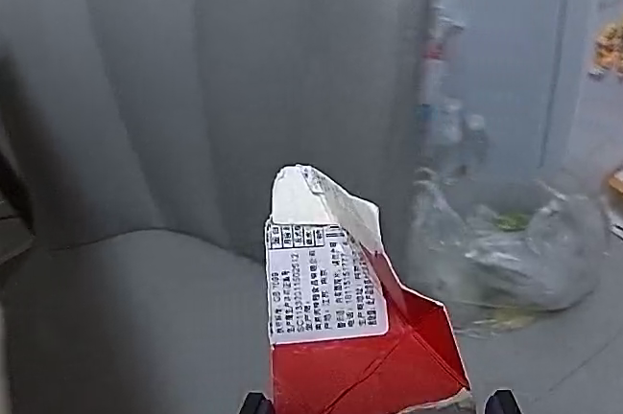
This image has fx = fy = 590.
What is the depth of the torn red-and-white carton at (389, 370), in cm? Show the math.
True size ≈ 4.5 cm
Opposite edges: (271, 359), (465, 377)
Apparent size = √((465 − 271)² + (377 − 359)²) = 195 px
Distance from the camera = focal length × true size / apparent size = 590 × 4.5 / 195 = 13.6 cm
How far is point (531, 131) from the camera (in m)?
0.99
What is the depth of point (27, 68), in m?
0.48
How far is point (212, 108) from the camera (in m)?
0.49
